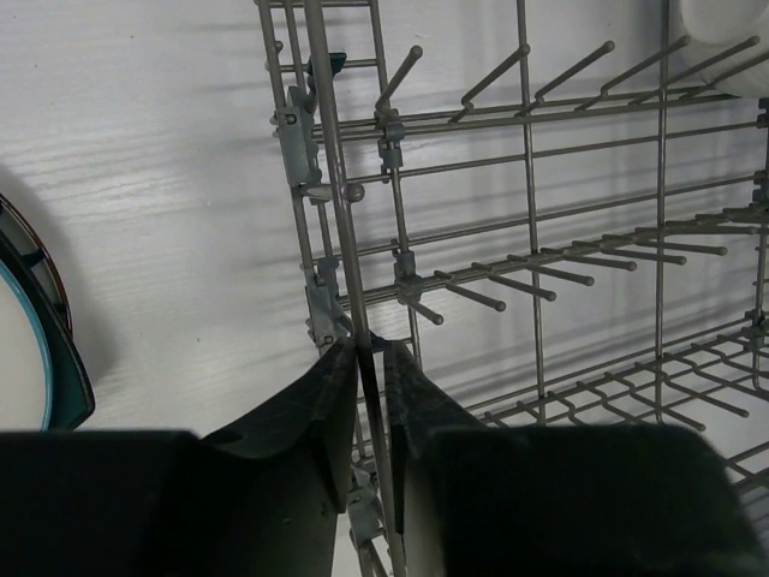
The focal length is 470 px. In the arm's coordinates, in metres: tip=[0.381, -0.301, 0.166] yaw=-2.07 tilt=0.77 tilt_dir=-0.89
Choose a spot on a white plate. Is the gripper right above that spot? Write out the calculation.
White plate: at (25, 357)
Where the gripper would land: (324, 305)
Error right in the image ≈ -0.132 m
Error up in the image ≈ -0.024 m
Image right, in the arm's axes = (cos(yaw), sin(yaw)) = (cos(-2.07), sin(-2.07)) = (-0.479, -0.878)
Image up, in the arm's axes = (-sin(yaw), cos(yaw)) = (0.878, -0.479)
Move = error right × image right + error up × image up = -0.132 × (-0.479, -0.878) + (-0.024) × (0.878, -0.479) = (0.042, 0.127) m
Target = tip + move = (0.381, -0.301) + (0.042, 0.127) = (0.423, -0.174) m
Length of the move = √(0.042² + 0.127²) = 0.134 m
Lined up (within 0.02 m)? 0.134 ≥ 0.02, so no
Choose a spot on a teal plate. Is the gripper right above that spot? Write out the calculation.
Teal plate: at (73, 405)
Where the gripper would land: (324, 305)
Error right in the image ≈ -0.116 m
Error up in the image ≈ -0.051 m
Image right, in the arm's axes = (cos(yaw), sin(yaw)) = (cos(-2.07), sin(-2.07)) = (-0.479, -0.878)
Image up, in the arm's axes = (-sin(yaw), cos(yaw)) = (0.878, -0.479)
Move = error right × image right + error up × image up = -0.116 × (-0.479, -0.878) + (-0.051) × (0.878, -0.479) = (0.011, 0.126) m
Target = tip + move = (0.381, -0.301) + (0.011, 0.126) = (0.392, -0.175) m
Length of the move = √(0.011² + 0.126²) = 0.126 m
Lined up (within 0.02 m)? 0.126 ≥ 0.02, so no
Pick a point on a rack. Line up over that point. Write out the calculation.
Rack: at (653, 384)
Where the gripper would land: (324, 305)
Error right in the image ≈ 0.307 m
Error up in the image ≈ -0.113 m
Image right, in the arm's axes = (cos(yaw), sin(yaw)) = (cos(-2.07), sin(-2.07)) = (-0.479, -0.878)
Image up, in the arm's axes = (-sin(yaw), cos(yaw)) = (0.878, -0.479)
Move = error right × image right + error up × image up = 0.307 × (-0.479, -0.878) + (-0.113) × (0.878, -0.479) = (-0.246, -0.215) m
Target = tip + move = (0.381, -0.301) + (-0.246, -0.215) = (0.135, -0.516) m
Length of the move = √((-0.246)² + (-0.215)²) = 0.327 m
Lined up to begin with (within 0.02 m)? 0.327 ≥ 0.02, so no
